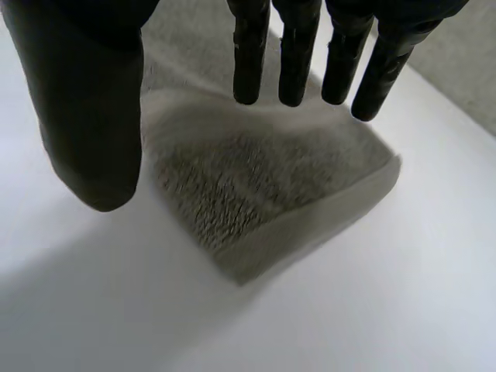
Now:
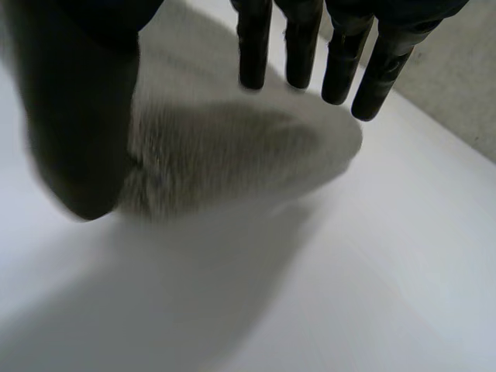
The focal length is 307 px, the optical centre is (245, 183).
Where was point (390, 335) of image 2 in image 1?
[342, 285]
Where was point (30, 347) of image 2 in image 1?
out of view
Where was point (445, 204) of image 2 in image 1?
[422, 164]
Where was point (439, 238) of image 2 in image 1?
[410, 196]
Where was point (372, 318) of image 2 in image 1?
[324, 268]
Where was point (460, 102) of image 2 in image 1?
[456, 63]
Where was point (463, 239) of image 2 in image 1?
[436, 199]
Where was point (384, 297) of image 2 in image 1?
[341, 249]
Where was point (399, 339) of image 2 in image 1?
[350, 289]
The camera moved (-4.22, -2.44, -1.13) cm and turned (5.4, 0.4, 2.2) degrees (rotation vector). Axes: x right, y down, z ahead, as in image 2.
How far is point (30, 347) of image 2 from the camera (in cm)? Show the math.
Same point in image 1: out of view, so can't triangulate
Depth: about 16.9 cm
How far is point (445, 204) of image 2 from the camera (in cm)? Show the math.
Same point in image 1: (422, 164)
Lens distortion: small
With the camera's turn undone = (422, 164) rotated by (-5.4, -0.4, -2.2) degrees = (418, 186)
Shift in x = 418 - 445 = -27 px
Pixels from centre = 418 - 245 = 173 px
Depth = (focal length * move right - pixels from centre * move ahead) / shift = (307 * (-4.22) - 173 * (-1.13)) / (-27) = (-1295.54 - (-195.49)) / (-27) = -1100.05 / (-27) = 40.7 cm
